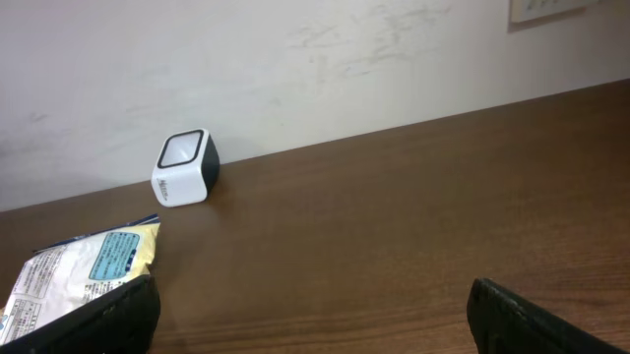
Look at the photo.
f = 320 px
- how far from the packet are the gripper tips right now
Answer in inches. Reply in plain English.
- Estimated at 13.7 inches.
